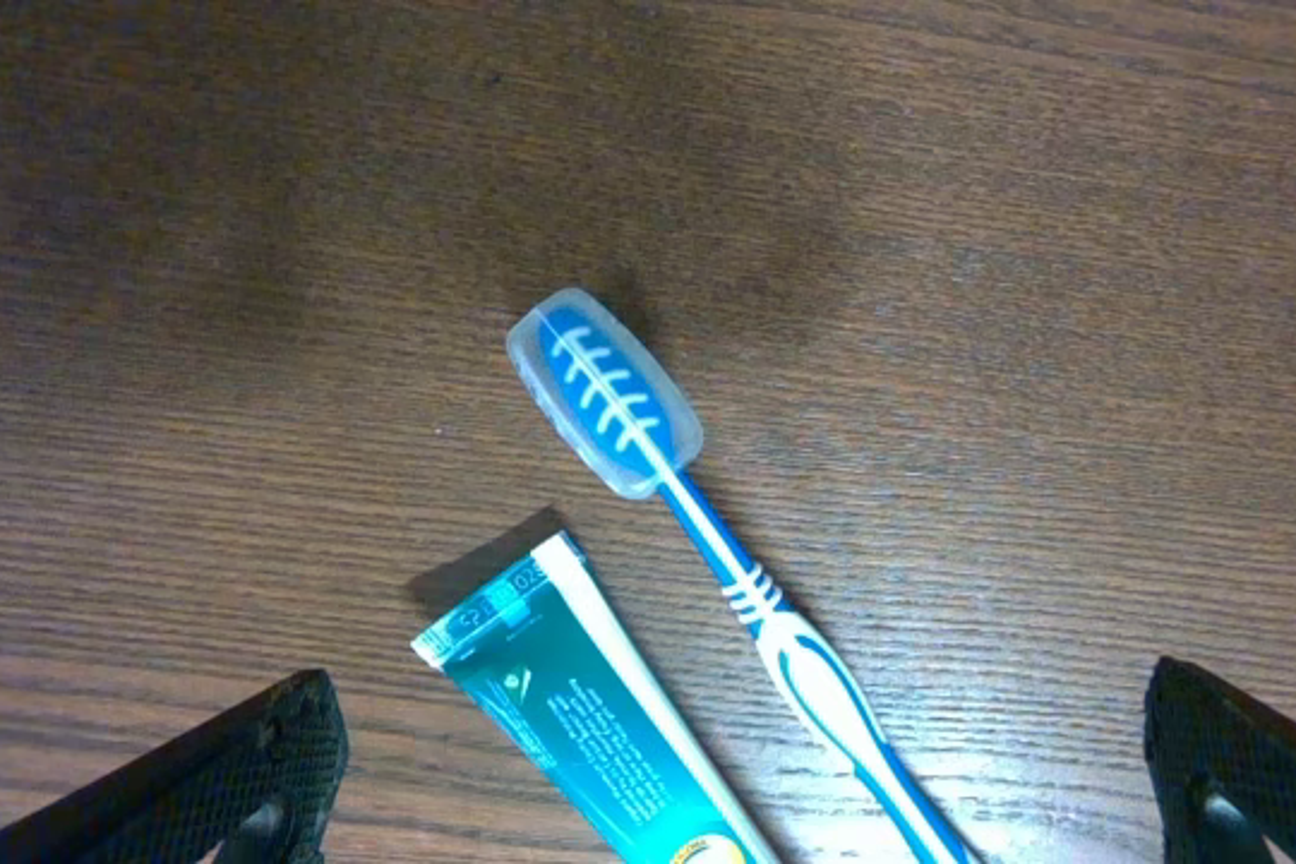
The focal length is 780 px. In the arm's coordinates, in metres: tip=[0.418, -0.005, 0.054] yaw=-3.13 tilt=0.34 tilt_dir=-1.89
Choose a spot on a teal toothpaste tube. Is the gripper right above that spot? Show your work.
Teal toothpaste tube: at (534, 649)
Going straight down, the gripper lands at: (681, 571)
Error right in the picture: about -0.028 m
Error up in the picture: about -0.012 m
Picture right, in the arm's axes = (cos(yaw), sin(yaw)) = (cos(-3.13), sin(-3.13)) = (-1.000, -0.012)
Picture up, in the arm's axes = (-sin(yaw), cos(yaw)) = (0.012, -1.000)
Move = error right * picture right + error up * picture up = -0.028 * (-1.000, -0.012) + (-0.012) * (0.012, -1.000) = (0.028, 0.012) m
Target = tip + move = (0.418, -0.005) + (0.028, 0.012) = (0.446, 0.007) m
Length of the move = sqrt(0.028^2 + 0.012^2) = 0.030 m
Lined up (within 0.02 m)? 0.030 >= 0.02, so no
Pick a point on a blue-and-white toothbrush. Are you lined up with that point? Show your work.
Blue-and-white toothbrush: at (613, 404)
Going straight down, the gripper lands at: (681, 571)
Error right in the picture: about -0.013 m
Error up in the picture: about 0.035 m
Picture right, in the arm's axes = (cos(yaw), sin(yaw)) = (cos(-3.13), sin(-3.13)) = (-1.000, -0.012)
Picture up, in the arm's axes = (-sin(yaw), cos(yaw)) = (0.012, -1.000)
Move = error right * picture right + error up * picture up = -0.013 * (-1.000, -0.012) + 0.035 * (0.012, -1.000) = (0.013, -0.035) m
Target = tip + move = (0.418, -0.005) + (0.013, -0.035) = (0.431, -0.040) m
Length of the move = sqrt(0.013^2 + (-0.035)^2) = 0.037 m
Lined up (within 0.02 m)? 0.037 >= 0.02, so no
